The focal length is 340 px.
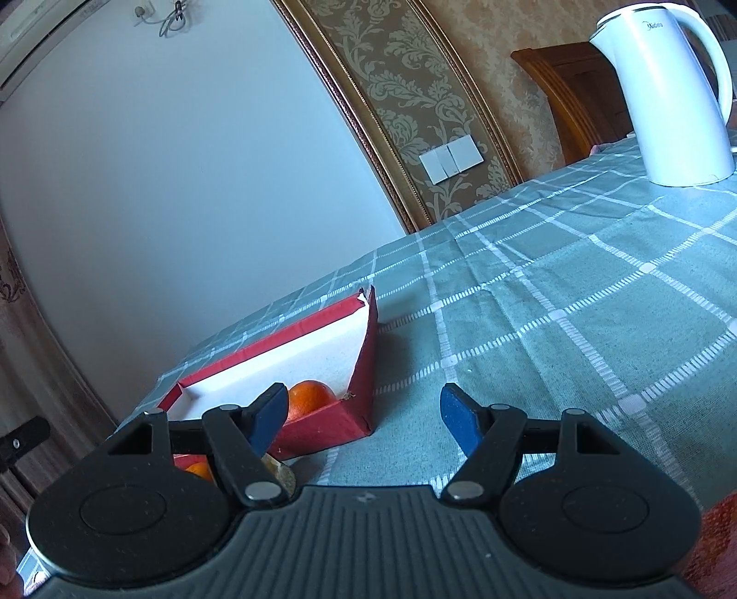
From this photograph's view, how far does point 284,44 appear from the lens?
2.459ft

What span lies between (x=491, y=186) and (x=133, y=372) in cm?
128.7

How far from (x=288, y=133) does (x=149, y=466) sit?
953mm

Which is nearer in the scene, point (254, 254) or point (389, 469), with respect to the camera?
point (389, 469)

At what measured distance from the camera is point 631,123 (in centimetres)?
82.8

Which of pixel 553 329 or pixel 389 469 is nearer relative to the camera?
pixel 389 469

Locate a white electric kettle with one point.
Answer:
(668, 92)

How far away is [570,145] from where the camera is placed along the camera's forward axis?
0.87m

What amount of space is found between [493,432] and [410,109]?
93.2 cm

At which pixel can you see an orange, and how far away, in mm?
(311,395), 238 mm

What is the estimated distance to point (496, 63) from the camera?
0.85 m

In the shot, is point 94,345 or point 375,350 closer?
point 375,350

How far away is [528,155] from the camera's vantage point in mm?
936

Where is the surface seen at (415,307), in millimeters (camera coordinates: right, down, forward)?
(53, 0, 363)

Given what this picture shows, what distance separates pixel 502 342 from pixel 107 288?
3.764 ft

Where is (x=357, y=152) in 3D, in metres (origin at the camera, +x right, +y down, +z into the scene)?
(-0.021, -0.427, 0.880)

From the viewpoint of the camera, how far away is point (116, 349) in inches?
37.06

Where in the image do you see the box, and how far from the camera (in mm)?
(350, 415), 210 mm

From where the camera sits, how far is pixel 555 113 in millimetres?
842

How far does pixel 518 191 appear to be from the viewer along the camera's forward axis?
22.92 inches
